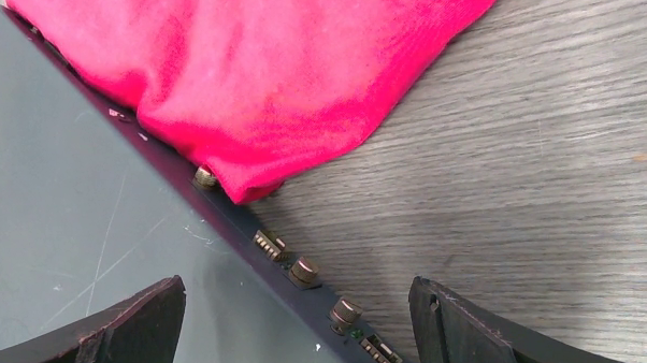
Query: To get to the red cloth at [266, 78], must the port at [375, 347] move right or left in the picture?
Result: left
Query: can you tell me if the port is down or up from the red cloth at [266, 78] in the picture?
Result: down
